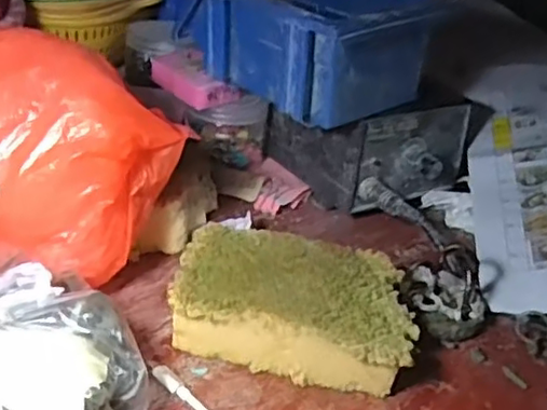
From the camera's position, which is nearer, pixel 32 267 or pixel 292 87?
pixel 32 267

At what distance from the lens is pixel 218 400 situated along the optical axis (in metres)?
0.37

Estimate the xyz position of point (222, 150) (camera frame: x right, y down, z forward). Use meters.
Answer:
(-0.044, -0.047, 0.590)

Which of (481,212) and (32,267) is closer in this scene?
(32,267)

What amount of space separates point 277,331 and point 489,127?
31.8 centimetres

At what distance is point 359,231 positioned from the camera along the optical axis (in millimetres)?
542

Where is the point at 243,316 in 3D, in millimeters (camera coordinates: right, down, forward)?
(-17, 62, 376)

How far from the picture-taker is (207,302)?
15.00 inches

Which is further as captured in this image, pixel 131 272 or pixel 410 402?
pixel 131 272

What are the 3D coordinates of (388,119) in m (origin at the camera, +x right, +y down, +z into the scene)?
(0.087, -0.064, 0.518)

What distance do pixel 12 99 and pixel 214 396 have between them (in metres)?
0.20

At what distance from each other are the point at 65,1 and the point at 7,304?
1.343 feet

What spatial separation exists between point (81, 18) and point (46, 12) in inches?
1.25

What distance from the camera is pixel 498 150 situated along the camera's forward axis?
1.871 feet

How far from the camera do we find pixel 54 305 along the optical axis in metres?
0.34

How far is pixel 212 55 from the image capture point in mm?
526

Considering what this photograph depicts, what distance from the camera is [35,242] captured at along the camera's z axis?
0.39 metres

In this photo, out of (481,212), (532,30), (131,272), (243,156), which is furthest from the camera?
(532,30)

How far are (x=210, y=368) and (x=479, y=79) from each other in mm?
427

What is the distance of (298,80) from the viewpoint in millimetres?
460

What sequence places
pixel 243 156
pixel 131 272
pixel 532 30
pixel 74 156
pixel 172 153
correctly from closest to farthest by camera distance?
pixel 74 156 < pixel 172 153 < pixel 131 272 < pixel 243 156 < pixel 532 30

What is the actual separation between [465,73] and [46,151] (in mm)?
442

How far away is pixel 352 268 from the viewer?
42.6 centimetres
